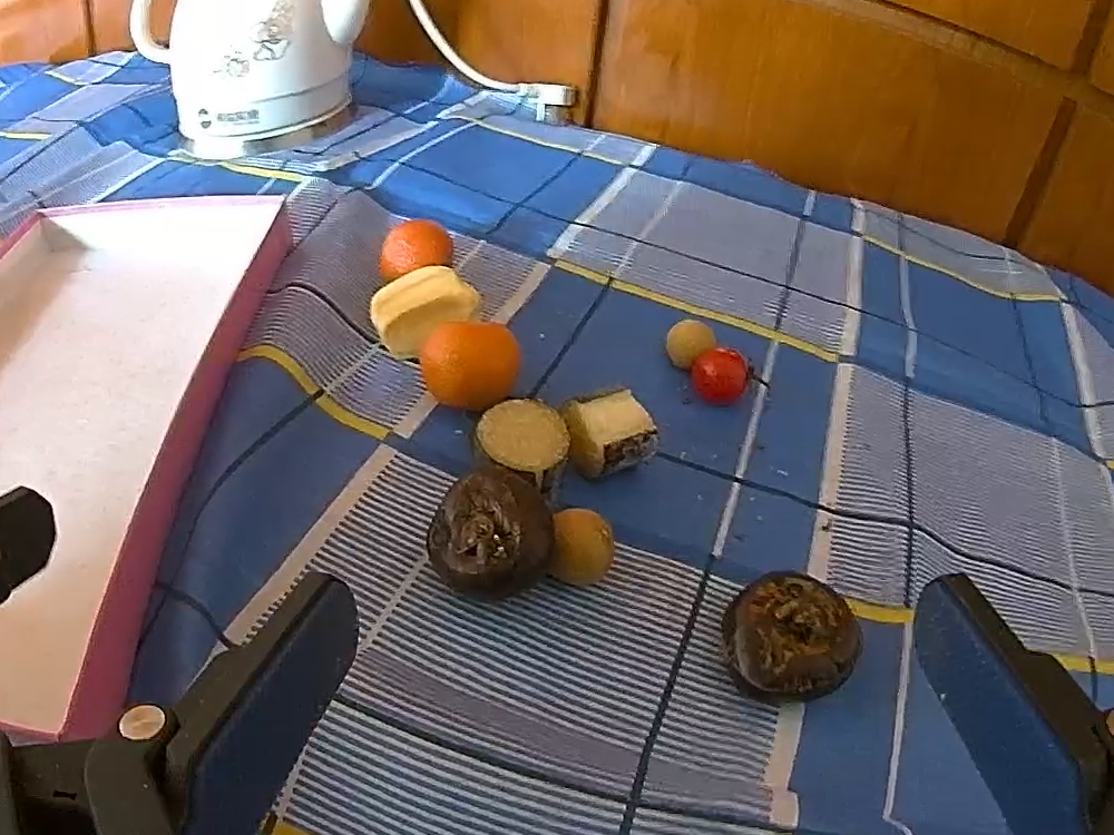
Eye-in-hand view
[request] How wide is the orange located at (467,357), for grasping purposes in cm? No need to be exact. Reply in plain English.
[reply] It's about 4 cm across.
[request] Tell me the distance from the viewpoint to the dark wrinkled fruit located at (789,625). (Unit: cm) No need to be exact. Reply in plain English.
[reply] I'd estimate 20 cm.
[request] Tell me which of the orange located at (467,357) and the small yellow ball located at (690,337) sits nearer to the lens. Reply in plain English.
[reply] Looks like the orange.
